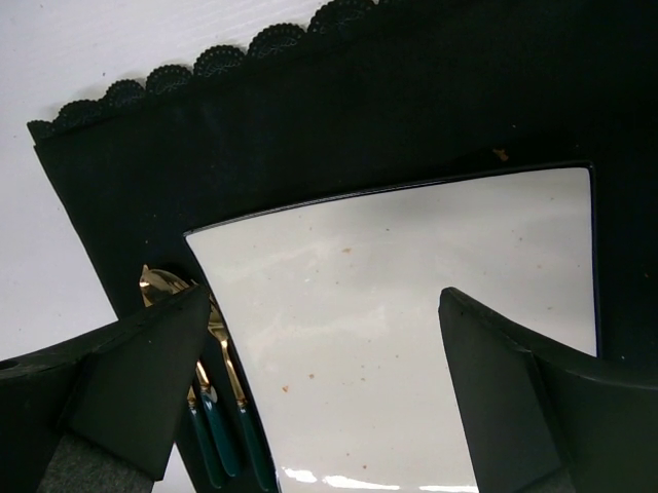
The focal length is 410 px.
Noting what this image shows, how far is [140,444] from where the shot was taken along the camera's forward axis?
0.328 feet

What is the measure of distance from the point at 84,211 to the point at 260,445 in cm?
21.2

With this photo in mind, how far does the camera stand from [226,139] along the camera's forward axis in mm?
233

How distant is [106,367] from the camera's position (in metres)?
0.086

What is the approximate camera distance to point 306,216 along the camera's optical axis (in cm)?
22.1

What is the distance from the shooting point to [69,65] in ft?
0.826

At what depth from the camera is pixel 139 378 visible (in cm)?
9.9

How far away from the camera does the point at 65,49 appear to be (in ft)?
0.818

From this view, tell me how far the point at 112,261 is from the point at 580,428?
11.87 inches

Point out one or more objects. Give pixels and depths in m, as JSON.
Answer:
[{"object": "white square plate", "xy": [411, 309], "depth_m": 0.230}]

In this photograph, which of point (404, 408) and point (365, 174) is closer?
point (365, 174)

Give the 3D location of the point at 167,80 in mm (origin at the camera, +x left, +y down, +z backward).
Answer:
(100, -95, -234)

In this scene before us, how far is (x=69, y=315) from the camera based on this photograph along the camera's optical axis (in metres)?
0.329

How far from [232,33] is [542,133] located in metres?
0.168

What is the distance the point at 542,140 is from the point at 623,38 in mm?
49

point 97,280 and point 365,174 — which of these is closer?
point 365,174

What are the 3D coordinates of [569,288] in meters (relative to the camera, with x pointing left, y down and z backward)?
(-0.114, 0.022, -0.198)
